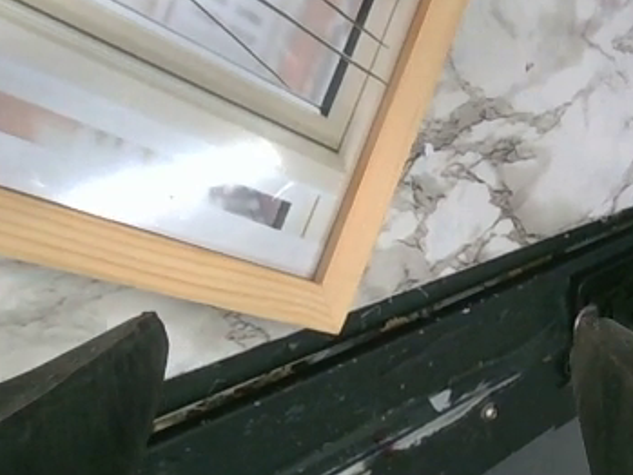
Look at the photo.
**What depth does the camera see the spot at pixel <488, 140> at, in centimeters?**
Maybe 37.9 centimeters.

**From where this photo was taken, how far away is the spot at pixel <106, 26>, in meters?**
That's 0.255 meters.

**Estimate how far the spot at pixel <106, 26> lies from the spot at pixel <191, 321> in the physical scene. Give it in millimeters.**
Around 120 millimeters, point to point.

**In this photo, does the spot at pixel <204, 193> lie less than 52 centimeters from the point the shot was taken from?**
yes

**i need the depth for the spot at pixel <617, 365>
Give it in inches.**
The spot at pixel <617, 365> sits about 4.4 inches away.

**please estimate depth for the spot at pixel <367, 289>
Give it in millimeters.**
355 millimeters from the camera.

